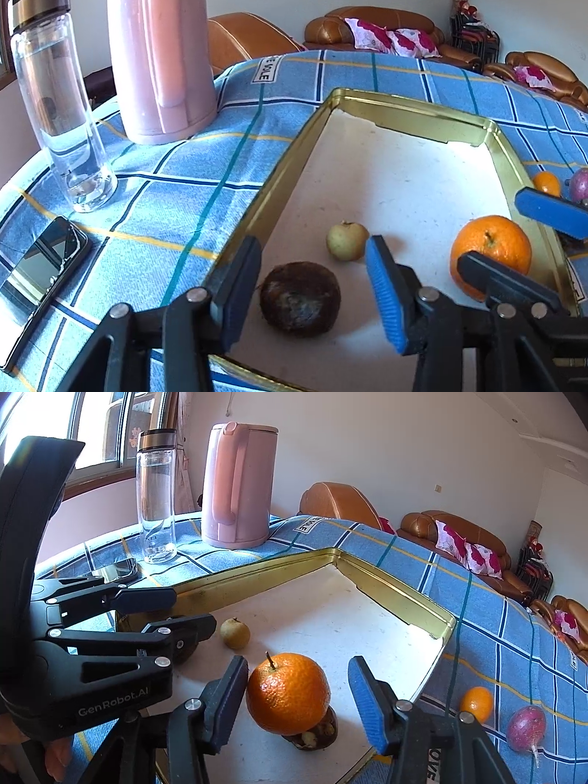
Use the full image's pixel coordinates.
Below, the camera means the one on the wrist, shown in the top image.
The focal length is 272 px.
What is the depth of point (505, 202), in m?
0.207
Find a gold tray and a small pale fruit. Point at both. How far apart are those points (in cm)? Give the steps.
Gold tray: pixel (250, 221), depth ≈ 14.1 cm
Small pale fruit: pixel (346, 239), depth ≈ 15.5 cm
Offset in the image plane ≈ 5.5 cm
Depth offset = 15.5 − 14.1 = 1.4 cm
Total distance = √(offset in the image plane² + depth offset²) = √(5.5² + 1.4²) = 5.7 cm
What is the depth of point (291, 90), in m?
0.346
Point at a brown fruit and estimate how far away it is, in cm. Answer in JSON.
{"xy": [299, 300], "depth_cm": 11.3}
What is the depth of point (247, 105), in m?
0.345
